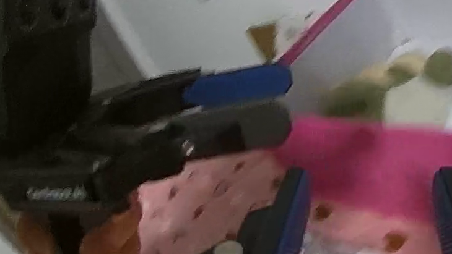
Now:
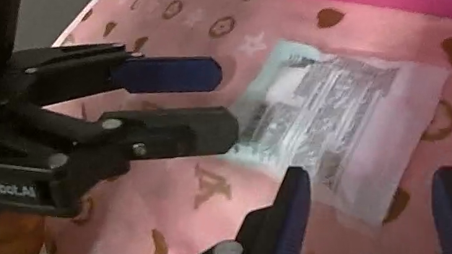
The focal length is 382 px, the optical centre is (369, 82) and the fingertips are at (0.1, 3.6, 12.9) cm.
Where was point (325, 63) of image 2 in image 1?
[315, 247]
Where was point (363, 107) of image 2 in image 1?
out of view
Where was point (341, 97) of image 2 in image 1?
out of view
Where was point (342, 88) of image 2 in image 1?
out of view
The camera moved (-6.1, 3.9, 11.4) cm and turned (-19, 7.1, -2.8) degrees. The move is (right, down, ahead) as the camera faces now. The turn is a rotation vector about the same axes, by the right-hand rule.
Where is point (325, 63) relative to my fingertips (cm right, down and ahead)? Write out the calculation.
Same point in image 1: (315, 247)
Lens distortion: too large to triangulate
Depth by eye ≈ 17.8 cm
Right of the camera = (x - centre x) × depth / focal length = (325 - 369) × 17.8 / 382 = -2.1 cm
Down from the camera = (y - centre y) × depth / focal length = (63 - 82) × 17.8 / 382 = -0.9 cm
From the fingertips = (right, down, depth) - fingertips = (-2.1, -0.9, 17.8) - (0.1, 3.6, 12.9) = (-2.2, -4.5, 4.9) cm
Between the fingers? no
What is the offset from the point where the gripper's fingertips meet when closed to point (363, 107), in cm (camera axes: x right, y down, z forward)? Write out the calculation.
Same point in image 1: out of view, so can't triangulate
Depth by eye ≈ 15.7 cm
Right of the camera = (x - centre x) × depth / focal length = (363 - 369) × 15.7 / 382 = -0.2 cm
Down from the camera = (y - centre y) × depth / focal length = (107 - 82) × 15.7 / 382 = 1.0 cm
From the fingertips = (right, down, depth) - fingertips = (-0.2, 1.0, 15.7) - (0.1, 3.6, 12.9) = (-0.3, -2.6, 2.8) cm
Between the fingers? no
